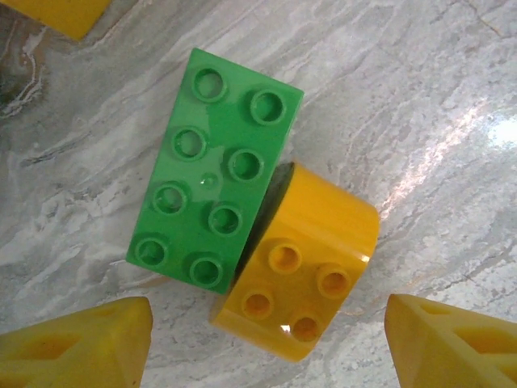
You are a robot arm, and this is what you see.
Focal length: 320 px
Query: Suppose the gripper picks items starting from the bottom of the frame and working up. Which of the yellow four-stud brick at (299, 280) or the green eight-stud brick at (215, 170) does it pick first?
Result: The yellow four-stud brick
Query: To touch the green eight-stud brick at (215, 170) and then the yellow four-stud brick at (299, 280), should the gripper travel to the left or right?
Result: Right
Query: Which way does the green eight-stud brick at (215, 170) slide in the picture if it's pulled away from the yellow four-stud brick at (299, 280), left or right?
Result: Left
